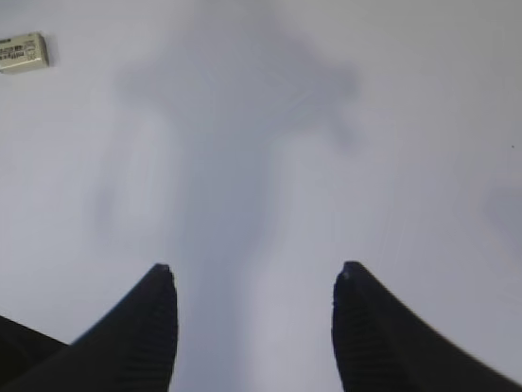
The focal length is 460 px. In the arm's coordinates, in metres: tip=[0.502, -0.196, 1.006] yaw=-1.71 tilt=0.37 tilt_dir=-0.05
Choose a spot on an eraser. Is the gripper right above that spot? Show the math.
Eraser: at (22, 53)
Going straight down, the gripper lands at: (255, 196)
Gap right in the picture ≈ -0.163 m
Gap up in the picture ≈ 0.100 m
Picture right, in the arm's axes = (cos(yaw), sin(yaw)) = (cos(-1.71), sin(-1.71)) = (-0.139, -0.990)
Picture up, in the arm's axes = (-sin(yaw), cos(yaw)) = (0.990, -0.139)
Move = gap right × picture right + gap up × picture up = -0.163 × (-0.139, -0.990) + 0.100 × (0.990, -0.139) = (0.122, 0.147) m
Target = tip + move = (0.502, -0.196) + (0.122, 0.147) = (0.624, -0.049) m
Length of the move = √(0.122² + 0.147²) = 0.191 m
Lined up (within 0.02 m)? 0.191 ≥ 0.02, so no
